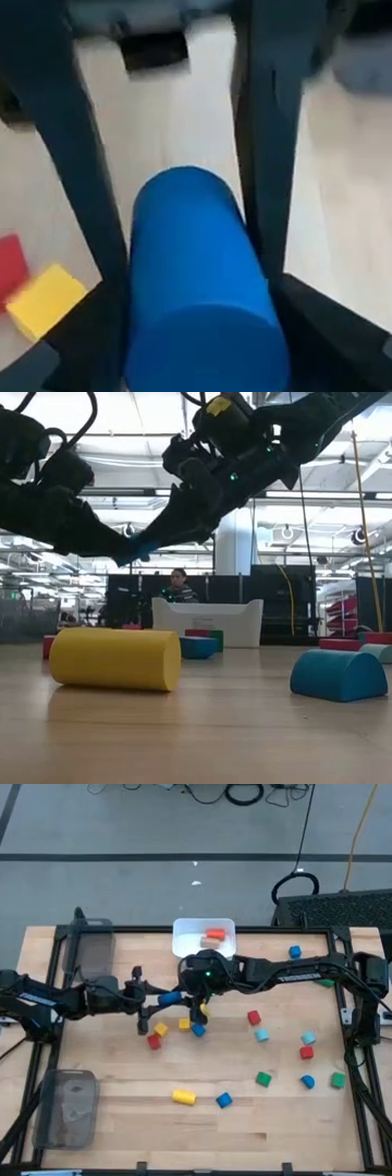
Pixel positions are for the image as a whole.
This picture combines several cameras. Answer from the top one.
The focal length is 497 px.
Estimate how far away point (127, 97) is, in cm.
32.6
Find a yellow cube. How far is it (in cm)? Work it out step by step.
Location: (43, 303)
Opposite edges: (16, 325), (71, 275)
Apparent span = √((71 − 16)² + (325 − 275)²) = 74 px
Actual span ≈ 3.2 cm
Depth = focal length × actual span ÷ apparent span = 497 × 3.2 ÷ 74 = 21.5 cm
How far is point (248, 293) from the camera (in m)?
0.08
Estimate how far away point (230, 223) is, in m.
0.11
